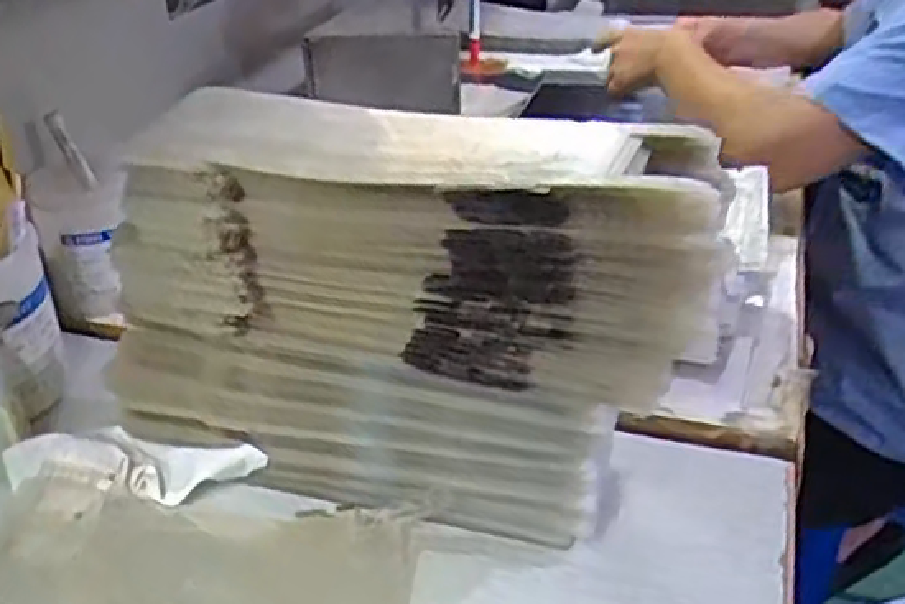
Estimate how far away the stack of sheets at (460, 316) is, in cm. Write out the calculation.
Edge pixels: (115, 266), (725, 266)
Real size ≈ 37.3 cm
Size in pixels = 725 - 115 = 610 px
Focal length ≈ 930 px
Depth = focal length × real size / size in pixels = 930 × 37.3 / 610 = 56.9 cm
